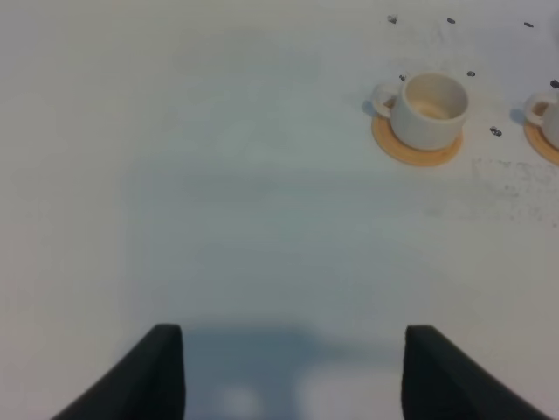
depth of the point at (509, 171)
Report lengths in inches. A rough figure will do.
approx. 17 inches
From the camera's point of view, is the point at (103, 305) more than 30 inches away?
no
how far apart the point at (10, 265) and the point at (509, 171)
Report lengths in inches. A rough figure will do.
approx. 15 inches
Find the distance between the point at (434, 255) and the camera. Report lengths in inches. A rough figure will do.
approx. 15 inches
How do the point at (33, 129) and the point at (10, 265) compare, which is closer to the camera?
the point at (10, 265)
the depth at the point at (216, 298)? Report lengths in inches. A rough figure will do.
approx. 13 inches
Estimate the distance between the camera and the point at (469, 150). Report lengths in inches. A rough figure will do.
approx. 17 inches
